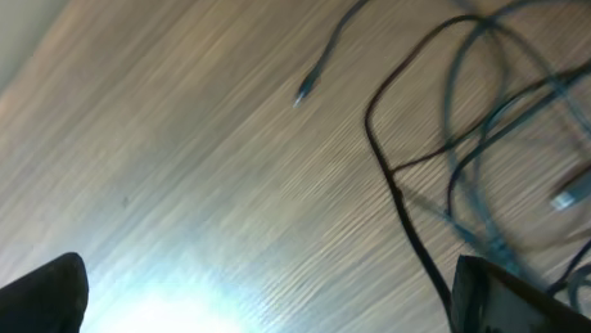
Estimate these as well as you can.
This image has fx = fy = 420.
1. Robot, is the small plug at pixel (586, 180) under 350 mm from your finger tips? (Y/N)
Y
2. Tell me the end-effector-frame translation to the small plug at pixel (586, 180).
right: 193 mm, down: 69 mm and forward: 149 mm
